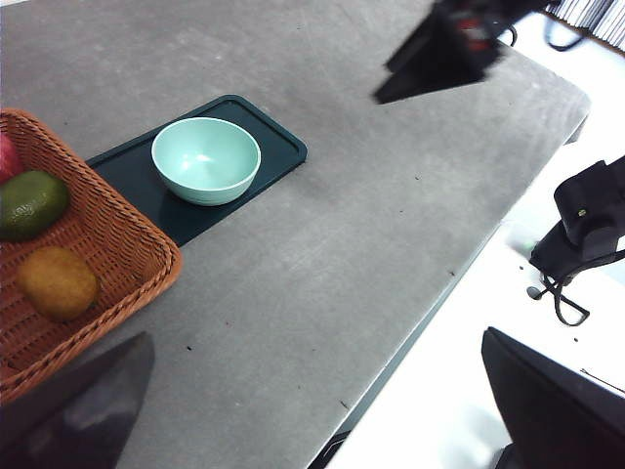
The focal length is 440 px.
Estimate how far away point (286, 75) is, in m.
0.729
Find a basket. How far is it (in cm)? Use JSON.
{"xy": [135, 261], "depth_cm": 44.5}
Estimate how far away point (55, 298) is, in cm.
38.4
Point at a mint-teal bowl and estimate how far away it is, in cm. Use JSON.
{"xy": [205, 156], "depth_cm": 56.8}
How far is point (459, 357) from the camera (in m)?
0.485
